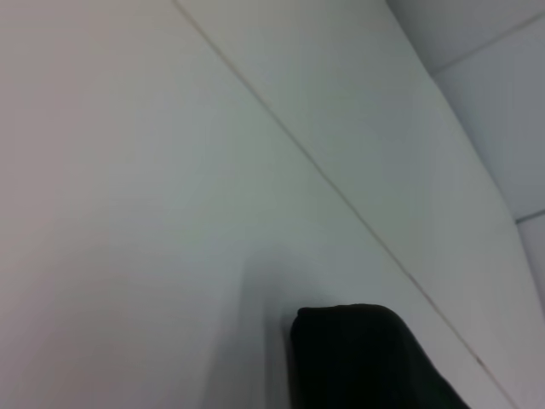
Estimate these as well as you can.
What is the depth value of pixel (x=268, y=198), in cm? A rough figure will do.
27 centimeters.
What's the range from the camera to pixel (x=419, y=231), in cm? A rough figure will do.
48 centimeters.
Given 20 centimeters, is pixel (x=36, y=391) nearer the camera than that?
Yep.
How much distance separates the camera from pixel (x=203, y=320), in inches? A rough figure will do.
7 inches.
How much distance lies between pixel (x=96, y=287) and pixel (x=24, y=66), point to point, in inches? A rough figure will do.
3 inches.
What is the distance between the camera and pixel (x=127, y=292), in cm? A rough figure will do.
17 centimeters.
